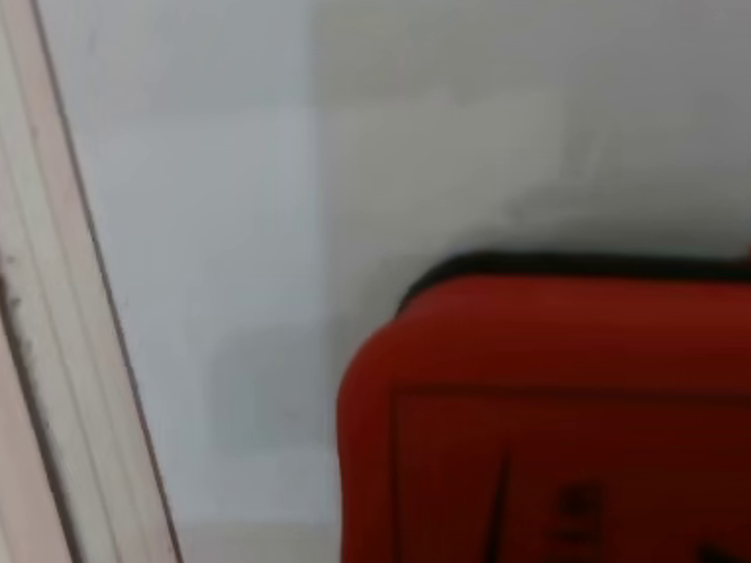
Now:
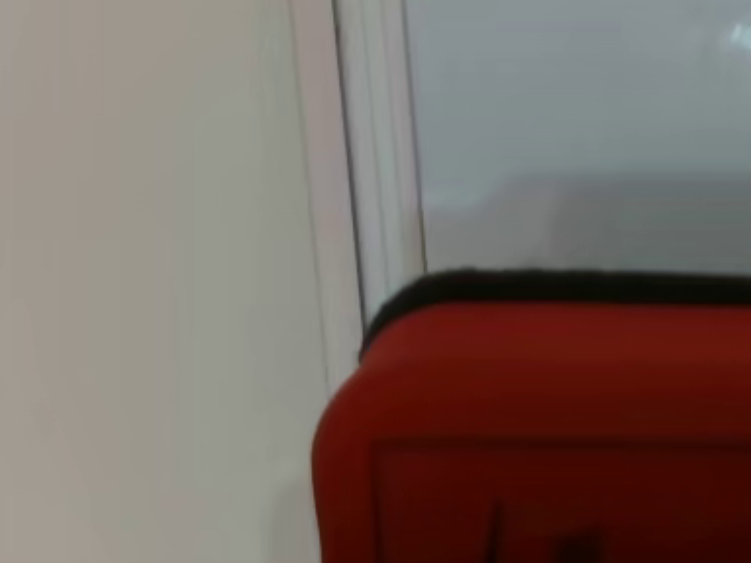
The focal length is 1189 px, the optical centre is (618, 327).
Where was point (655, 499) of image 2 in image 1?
moved
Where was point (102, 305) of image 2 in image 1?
out of view
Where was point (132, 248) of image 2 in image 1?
out of view
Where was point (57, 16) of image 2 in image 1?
out of view
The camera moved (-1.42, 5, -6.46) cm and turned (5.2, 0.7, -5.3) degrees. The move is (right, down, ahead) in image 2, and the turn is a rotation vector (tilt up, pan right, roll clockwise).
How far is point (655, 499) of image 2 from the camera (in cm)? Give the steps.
Match in image 1: it moved, so can't triangulate
Depth by eye ≈ 9.0 cm
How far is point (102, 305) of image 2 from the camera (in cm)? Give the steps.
Match in image 1: out of view, so can't triangulate
Depth by eye ≈ 17.0 cm
